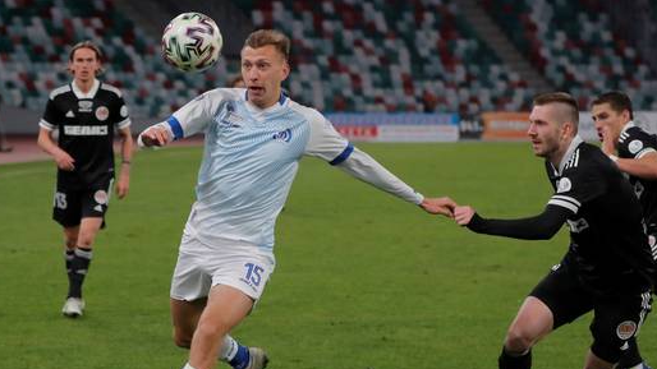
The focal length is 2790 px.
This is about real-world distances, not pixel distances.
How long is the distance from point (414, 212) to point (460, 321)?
71.7 ft

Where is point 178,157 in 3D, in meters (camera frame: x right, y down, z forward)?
(-4.11, -0.73, 76.32)

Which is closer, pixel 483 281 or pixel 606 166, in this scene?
pixel 606 166

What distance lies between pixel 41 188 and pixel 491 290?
2664 centimetres

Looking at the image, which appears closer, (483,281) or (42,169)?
(483,281)

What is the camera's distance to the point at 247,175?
16548 mm

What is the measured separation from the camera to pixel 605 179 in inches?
638

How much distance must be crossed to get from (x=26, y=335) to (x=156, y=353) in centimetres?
197

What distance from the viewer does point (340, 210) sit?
1898 inches

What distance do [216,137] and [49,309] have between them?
1048 centimetres

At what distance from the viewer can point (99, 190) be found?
1042 inches

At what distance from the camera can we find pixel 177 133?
629 inches

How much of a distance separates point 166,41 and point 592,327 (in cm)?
314

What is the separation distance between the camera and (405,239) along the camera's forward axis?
131 feet

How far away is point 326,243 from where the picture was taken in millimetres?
38687

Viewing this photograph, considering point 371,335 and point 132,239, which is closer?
point 371,335

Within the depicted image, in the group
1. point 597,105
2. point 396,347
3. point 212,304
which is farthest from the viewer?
point 396,347

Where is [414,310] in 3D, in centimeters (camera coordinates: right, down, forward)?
(85, 124, 2733)

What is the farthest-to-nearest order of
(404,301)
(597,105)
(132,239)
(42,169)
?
(42,169), (132,239), (404,301), (597,105)

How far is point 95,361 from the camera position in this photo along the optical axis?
21674 mm

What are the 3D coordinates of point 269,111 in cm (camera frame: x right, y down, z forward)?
(-36, -44, 1689)

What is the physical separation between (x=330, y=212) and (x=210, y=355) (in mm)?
31776

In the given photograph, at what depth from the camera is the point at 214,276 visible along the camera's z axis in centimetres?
1636
